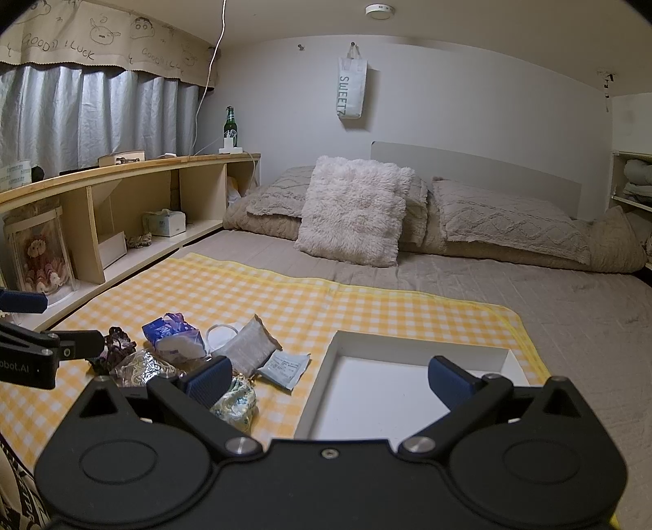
The depth at the surface at x=555, y=175 is 116.0 centimetres.
The distance of the surface at x=426, y=302 from the surface at x=555, y=175 is about 116.3 centimetres.
The camera is separated from the surface at x=392, y=322 by 63.3 centimetres.
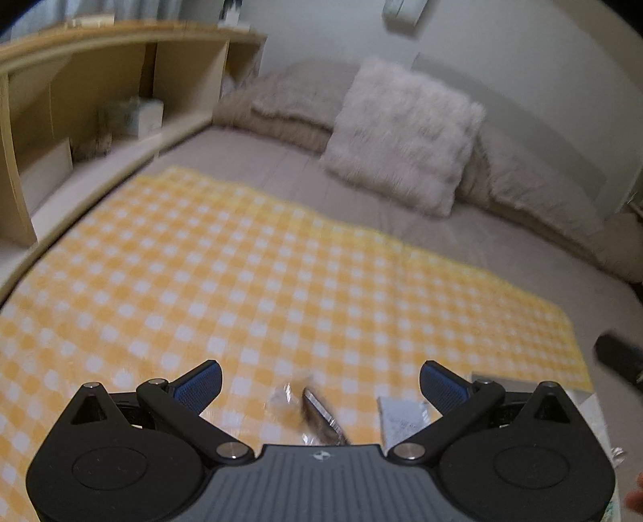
The depth at the surface at x=506, y=378 is 40.0 centimetres.
The distance of the surface at x=91, y=287 from the surface at x=285, y=166 is about 55.3 centimetres.
The camera is separated from the surface at x=436, y=129 by 60.9 centimetres.
